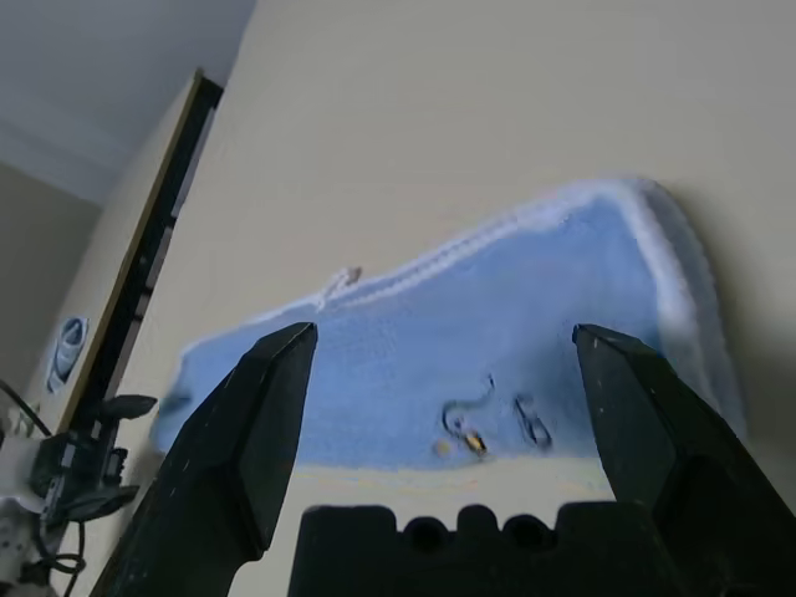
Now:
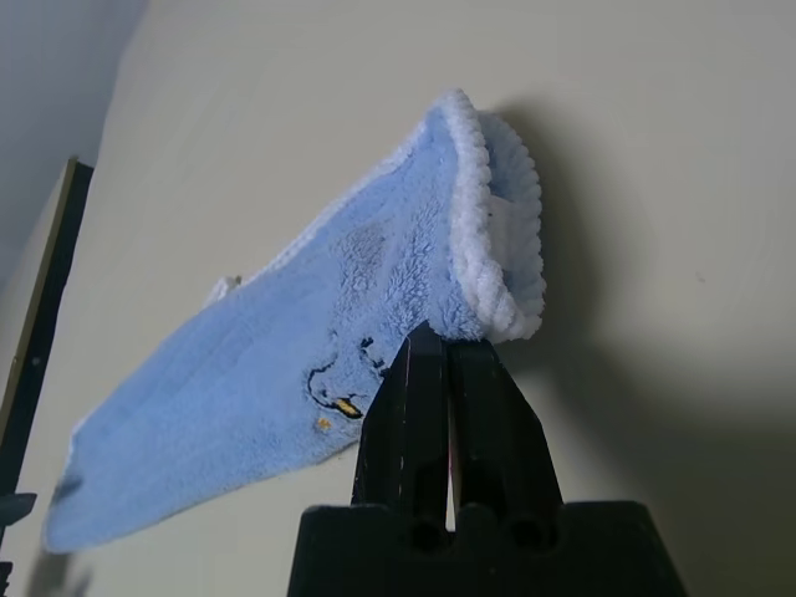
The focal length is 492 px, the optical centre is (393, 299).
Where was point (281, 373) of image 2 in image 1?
[387, 369]
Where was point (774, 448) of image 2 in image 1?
out of view
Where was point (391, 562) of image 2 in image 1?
on the gripper
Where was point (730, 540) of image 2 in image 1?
out of view
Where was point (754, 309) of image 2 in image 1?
out of view
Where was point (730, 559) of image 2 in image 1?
out of view
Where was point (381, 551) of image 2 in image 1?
on the gripper
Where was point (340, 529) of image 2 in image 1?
on the gripper
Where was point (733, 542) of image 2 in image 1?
out of view
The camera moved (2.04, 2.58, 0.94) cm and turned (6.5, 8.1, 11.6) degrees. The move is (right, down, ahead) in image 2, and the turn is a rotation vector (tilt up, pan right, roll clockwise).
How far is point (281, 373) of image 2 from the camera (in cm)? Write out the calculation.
Match in image 1: (387, 369)
Lens distortion: small
Corrected for the turn = (387, 369) rotated by (-6.5, -8.1, -11.6) degrees = (337, 435)
Disparity in y = 435 − 373 = 62 px
Pixels from centre = 435 − 299 = 136 px
Depth = (focal length × move down − pixels from centre × move ahead) / disparity = (492 × 2.58 − 136 × 0.94) / 62 = (1269.36 − 127.84) / 62 = 1141.52 / 62 = 18.4 cm
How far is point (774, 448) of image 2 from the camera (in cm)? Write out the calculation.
Match in image 1: out of view, so can't triangulate
Depth by eye ≈ 10.1 cm
